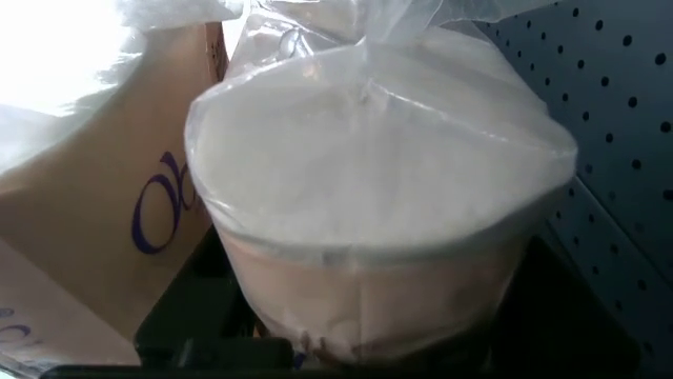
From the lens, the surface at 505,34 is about 31.3 centimetres away.
